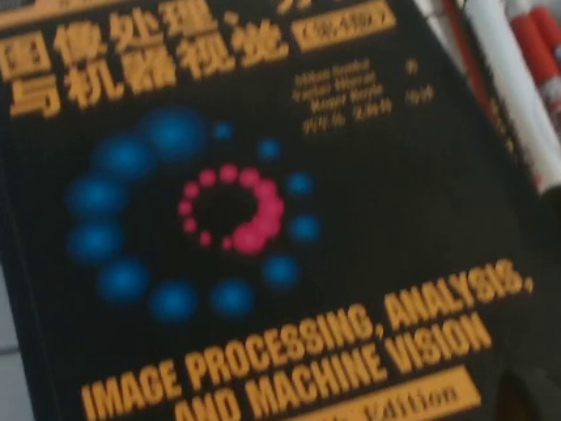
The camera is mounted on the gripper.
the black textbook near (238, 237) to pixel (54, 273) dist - 0.064 m
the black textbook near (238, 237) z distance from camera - 0.274 m
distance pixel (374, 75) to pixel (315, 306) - 0.104 m
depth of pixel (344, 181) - 0.287 m
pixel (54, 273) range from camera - 0.266 m
